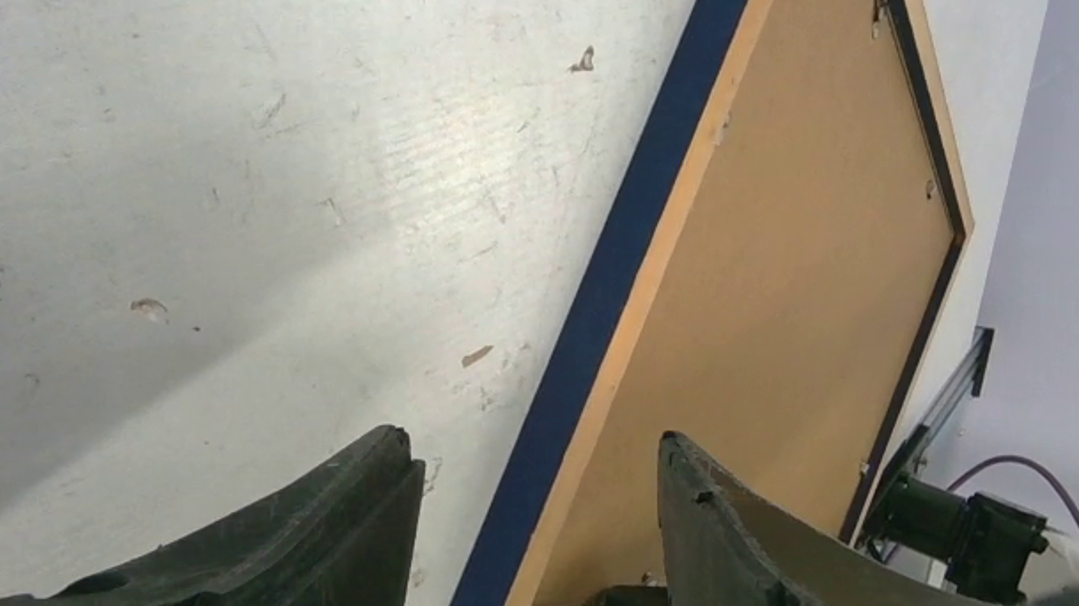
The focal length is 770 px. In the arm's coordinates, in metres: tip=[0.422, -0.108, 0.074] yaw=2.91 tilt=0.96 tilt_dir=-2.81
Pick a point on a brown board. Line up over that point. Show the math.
Brown board: pixel (743, 339)
Where the gripper would land: (336, 354)
Gap right in the image ~ 0.206 m
Gap up in the image ~ -0.061 m
Image right, in the arm's axes = (cos(yaw), sin(yaw)) = (cos(2.91), sin(2.91)) = (-0.973, 0.230)
Image up, in the arm's axes = (-sin(yaw), cos(yaw)) = (-0.230, -0.973)
Move = gap right * image right + gap up * image up = 0.206 * (-0.973, 0.230) + (-0.061) * (-0.230, -0.973) = (-0.186, 0.107) m
New position = tip + move = (0.422, -0.108) + (-0.186, 0.107) = (0.236, -0.001) m
Length of the move = sqrt((-0.186)**2 + 0.107**2) = 0.215 m
Lined up already (within 0.02 m)? 0.215 >= 0.02, so no
